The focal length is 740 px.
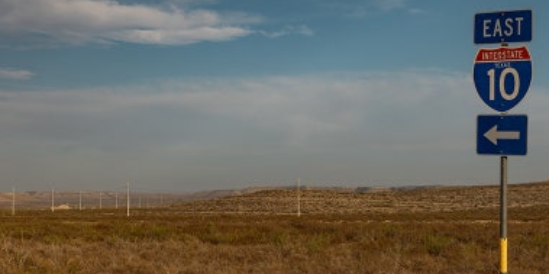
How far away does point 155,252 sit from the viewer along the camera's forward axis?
2941 cm

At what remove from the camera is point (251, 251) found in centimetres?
2987

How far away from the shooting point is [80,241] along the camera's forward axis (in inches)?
1488

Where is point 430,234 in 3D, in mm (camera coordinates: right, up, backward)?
(8134, -5048, -38260)

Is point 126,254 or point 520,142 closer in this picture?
point 520,142

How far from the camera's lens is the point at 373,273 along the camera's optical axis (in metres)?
21.9

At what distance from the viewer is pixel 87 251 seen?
30.3 m

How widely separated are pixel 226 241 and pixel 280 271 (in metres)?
16.0

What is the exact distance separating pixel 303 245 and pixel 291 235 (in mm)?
8105

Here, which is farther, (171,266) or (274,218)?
(274,218)

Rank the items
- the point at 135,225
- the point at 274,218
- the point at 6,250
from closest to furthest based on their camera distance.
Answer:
the point at 6,250
the point at 135,225
the point at 274,218

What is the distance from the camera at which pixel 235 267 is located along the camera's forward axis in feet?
78.1

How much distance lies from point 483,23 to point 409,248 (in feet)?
79.2

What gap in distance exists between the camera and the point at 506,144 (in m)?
7.11

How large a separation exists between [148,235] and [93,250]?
11.4 m

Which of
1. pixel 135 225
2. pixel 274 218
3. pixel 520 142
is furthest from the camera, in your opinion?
pixel 274 218

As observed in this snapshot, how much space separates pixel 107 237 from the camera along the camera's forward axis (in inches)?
1611

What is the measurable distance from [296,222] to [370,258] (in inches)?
1200

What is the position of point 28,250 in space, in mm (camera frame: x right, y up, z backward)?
(-8216, -3783, -25008)

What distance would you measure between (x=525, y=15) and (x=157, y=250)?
25.5 meters

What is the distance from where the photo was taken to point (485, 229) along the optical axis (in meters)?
41.8

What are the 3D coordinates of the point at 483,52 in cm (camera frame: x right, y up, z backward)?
(210, 84, -745)
